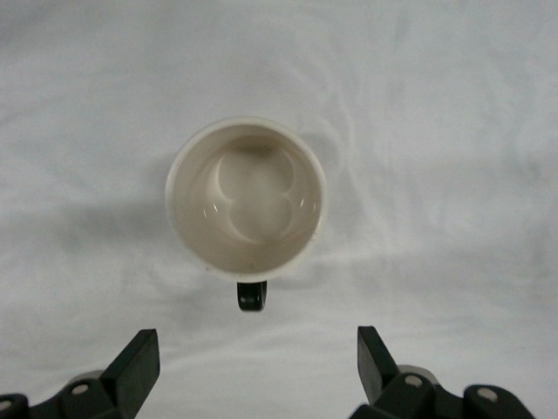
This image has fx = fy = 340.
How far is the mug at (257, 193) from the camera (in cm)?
25.3
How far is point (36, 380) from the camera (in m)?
0.34
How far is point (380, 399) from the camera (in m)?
0.10
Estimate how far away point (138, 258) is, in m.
0.31
